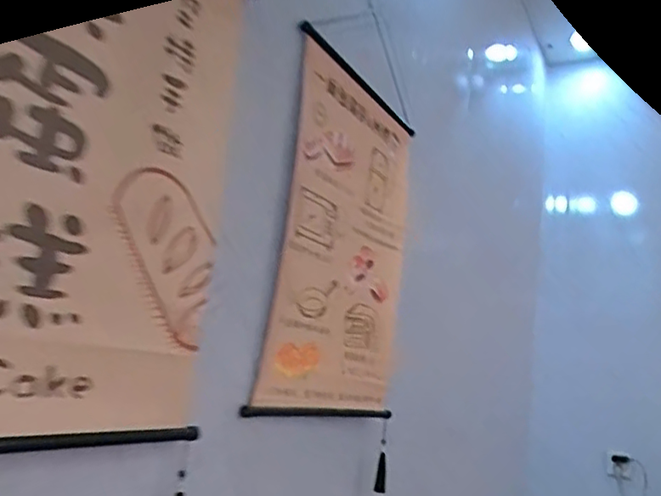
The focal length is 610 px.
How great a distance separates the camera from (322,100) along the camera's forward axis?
991 millimetres

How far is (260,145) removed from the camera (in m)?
0.83

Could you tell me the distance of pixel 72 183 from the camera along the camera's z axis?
57.7cm

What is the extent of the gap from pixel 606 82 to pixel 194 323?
8.010ft

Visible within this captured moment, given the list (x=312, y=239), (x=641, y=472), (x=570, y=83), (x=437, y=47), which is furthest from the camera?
(x=570, y=83)

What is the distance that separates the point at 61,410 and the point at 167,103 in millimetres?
351

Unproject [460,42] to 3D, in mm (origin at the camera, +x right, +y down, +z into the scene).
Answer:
(351, -557, 1645)

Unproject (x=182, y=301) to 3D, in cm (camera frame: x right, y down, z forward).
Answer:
(-17.2, 6.3, 70.5)

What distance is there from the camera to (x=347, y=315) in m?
1.07

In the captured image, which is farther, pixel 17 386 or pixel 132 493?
pixel 132 493

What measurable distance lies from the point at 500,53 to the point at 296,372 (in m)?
1.80

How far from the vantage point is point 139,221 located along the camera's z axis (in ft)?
2.18

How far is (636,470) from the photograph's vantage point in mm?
2154

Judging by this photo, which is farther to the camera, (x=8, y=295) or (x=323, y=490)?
(x=323, y=490)

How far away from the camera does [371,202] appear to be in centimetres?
113.8

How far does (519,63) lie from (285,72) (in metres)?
1.71

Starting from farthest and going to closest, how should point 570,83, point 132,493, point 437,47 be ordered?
point 570,83, point 437,47, point 132,493

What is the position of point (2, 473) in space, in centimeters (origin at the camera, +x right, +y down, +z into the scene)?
(-27.7, 19.0, 51.2)

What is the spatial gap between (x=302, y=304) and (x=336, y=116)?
1.088 feet

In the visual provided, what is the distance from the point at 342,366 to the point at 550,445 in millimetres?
1602

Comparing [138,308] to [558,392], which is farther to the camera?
[558,392]

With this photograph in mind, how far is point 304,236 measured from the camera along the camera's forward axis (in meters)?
0.94

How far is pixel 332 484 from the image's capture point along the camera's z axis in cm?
104.5
